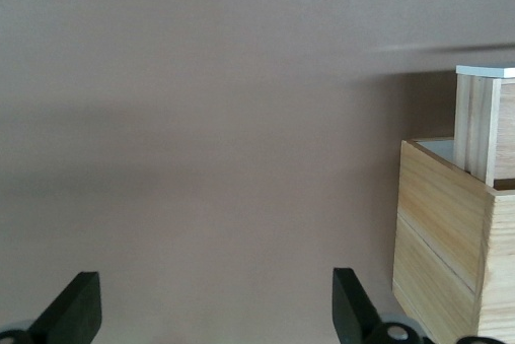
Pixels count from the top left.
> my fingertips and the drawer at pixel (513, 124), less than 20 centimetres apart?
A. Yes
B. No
B
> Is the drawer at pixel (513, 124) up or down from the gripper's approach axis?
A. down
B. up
B
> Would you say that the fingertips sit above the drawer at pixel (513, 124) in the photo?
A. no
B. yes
A
